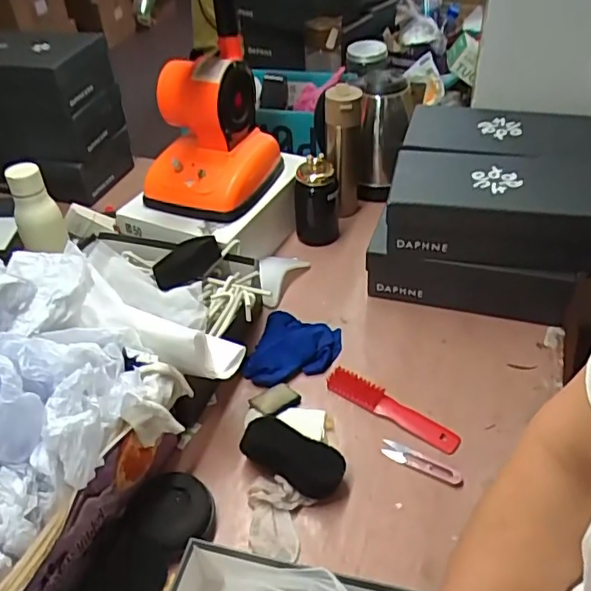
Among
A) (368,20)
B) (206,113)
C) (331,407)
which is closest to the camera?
(331,407)

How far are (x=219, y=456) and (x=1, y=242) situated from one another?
60.8cm

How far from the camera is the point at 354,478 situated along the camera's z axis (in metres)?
0.702

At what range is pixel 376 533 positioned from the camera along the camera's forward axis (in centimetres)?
65.7

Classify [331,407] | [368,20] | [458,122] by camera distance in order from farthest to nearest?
[368,20]
[458,122]
[331,407]

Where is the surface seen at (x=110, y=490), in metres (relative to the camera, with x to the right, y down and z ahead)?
(-0.193, 0.203, 0.606)

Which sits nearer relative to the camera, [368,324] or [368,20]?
[368,324]

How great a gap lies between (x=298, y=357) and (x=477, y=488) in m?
0.290

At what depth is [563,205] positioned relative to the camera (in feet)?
2.867

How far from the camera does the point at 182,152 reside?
3.022 feet

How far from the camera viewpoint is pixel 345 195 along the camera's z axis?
1193 mm

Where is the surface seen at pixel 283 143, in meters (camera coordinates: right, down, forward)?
(-0.027, -0.334, 1.280)

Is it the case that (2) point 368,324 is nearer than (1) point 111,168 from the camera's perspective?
Yes

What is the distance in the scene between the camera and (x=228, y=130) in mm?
966

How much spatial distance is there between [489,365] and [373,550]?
0.324 meters

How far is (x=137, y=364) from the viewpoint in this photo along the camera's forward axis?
658 millimetres

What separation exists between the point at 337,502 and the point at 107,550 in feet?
0.851

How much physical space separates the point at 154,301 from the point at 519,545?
1.794ft

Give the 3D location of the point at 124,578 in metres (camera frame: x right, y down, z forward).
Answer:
(-0.181, 0.298, 0.615)

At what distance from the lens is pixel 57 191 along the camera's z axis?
3.906 feet

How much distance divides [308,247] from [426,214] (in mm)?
281

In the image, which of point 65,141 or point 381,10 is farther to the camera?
point 381,10

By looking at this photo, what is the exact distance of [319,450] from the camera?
2.288 feet
